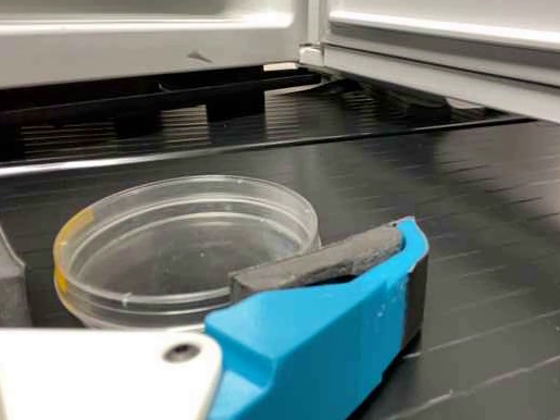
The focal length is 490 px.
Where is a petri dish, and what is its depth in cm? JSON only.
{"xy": [144, 259], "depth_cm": 19.0}
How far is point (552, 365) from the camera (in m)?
0.150
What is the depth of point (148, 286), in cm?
17.7
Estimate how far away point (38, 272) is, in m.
0.191
